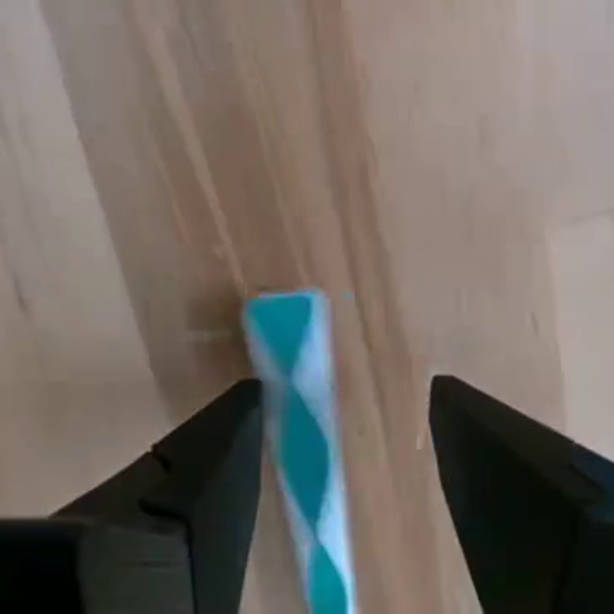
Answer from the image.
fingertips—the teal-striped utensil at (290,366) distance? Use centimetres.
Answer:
1.4
